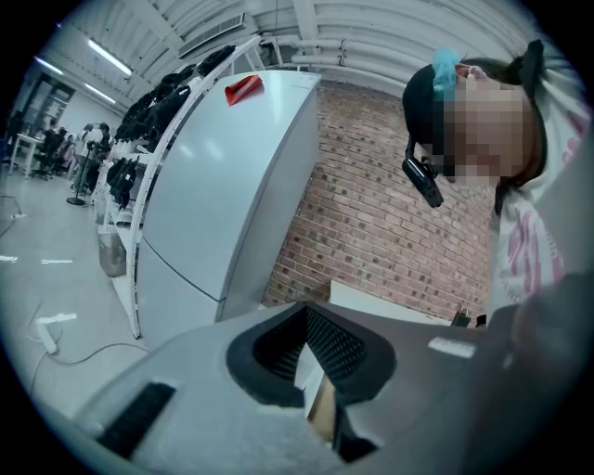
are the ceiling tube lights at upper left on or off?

They're on.

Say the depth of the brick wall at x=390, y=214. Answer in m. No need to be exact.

0.85

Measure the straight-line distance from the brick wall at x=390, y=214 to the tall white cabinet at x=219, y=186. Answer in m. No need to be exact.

0.96

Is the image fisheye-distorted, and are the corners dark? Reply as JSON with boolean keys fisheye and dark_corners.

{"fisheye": true, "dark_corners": true}

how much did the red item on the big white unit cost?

Can't tell what it cost, since no price is visible in the photo.

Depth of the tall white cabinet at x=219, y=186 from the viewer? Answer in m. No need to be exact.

0.36

